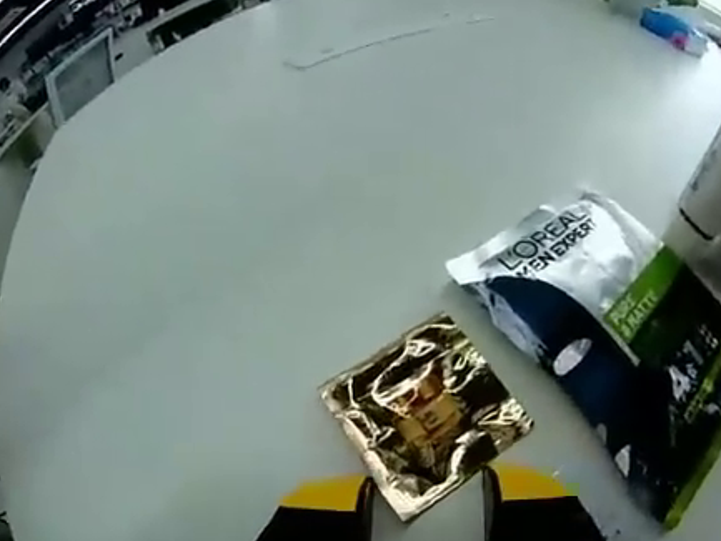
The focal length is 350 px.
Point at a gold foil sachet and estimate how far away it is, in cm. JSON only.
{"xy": [427, 413], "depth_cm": 13.5}
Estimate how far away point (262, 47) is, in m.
0.349
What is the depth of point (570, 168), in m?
0.199
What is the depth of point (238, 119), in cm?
24.9
